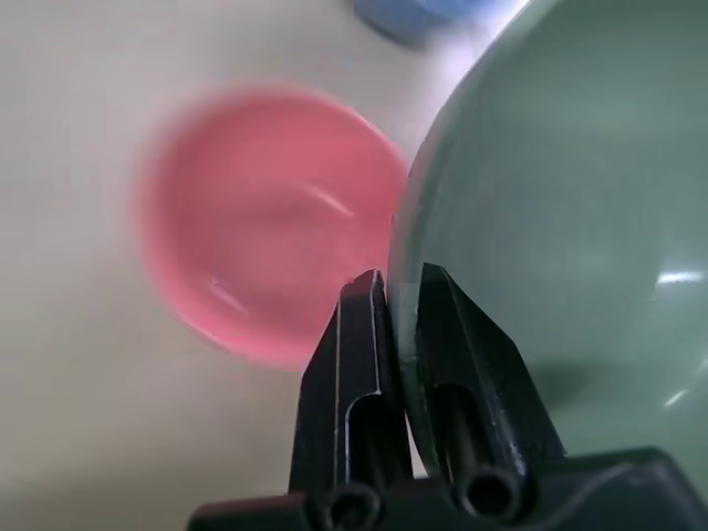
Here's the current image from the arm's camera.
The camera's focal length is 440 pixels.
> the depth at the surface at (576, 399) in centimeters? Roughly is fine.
13 cm
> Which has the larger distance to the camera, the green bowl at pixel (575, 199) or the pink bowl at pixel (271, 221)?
The pink bowl
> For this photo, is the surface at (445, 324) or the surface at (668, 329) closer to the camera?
The surface at (445, 324)
